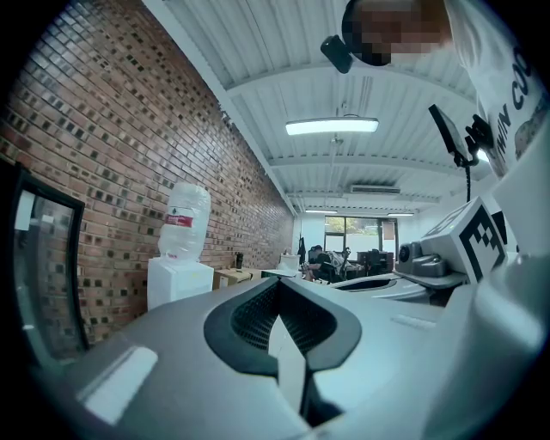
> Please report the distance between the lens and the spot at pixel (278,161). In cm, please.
269
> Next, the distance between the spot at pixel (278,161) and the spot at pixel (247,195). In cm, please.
131
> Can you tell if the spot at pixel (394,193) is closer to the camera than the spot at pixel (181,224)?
No
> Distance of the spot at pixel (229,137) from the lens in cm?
136
